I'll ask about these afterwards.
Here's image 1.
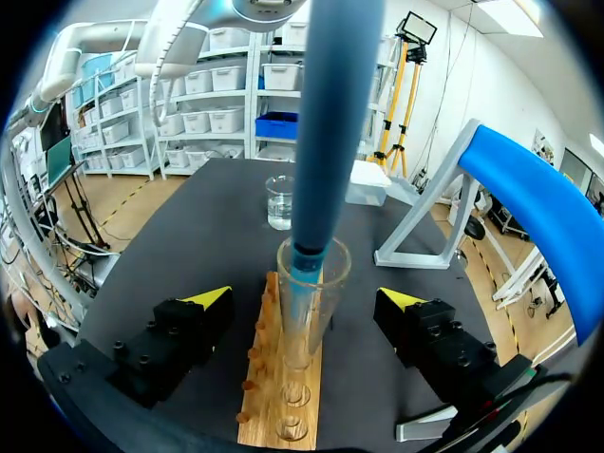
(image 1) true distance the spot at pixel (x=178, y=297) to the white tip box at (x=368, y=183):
434 millimetres
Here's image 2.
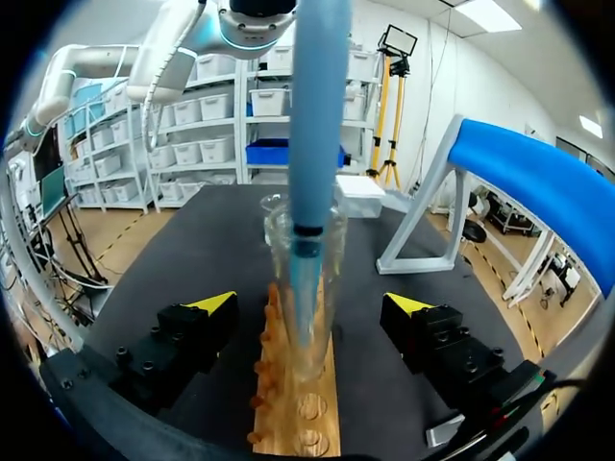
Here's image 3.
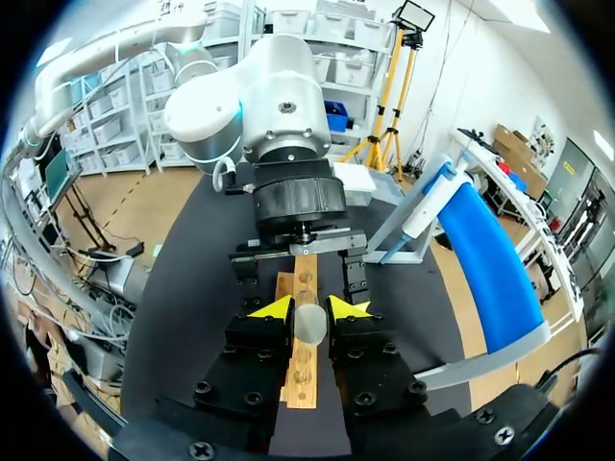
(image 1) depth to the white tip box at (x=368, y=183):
432 millimetres
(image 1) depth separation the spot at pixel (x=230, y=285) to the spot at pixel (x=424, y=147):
1714 millimetres
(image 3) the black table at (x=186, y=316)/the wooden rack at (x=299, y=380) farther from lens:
the black table
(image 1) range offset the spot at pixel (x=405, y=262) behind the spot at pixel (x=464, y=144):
140 millimetres
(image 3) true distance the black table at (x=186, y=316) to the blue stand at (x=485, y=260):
469 millimetres
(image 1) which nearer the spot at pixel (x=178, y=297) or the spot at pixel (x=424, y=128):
the spot at pixel (x=178, y=297)
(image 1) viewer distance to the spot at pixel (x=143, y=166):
2006 millimetres
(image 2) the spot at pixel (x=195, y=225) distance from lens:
417 millimetres
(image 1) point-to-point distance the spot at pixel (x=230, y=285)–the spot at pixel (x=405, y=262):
291 millimetres
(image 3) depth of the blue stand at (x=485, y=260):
160 millimetres
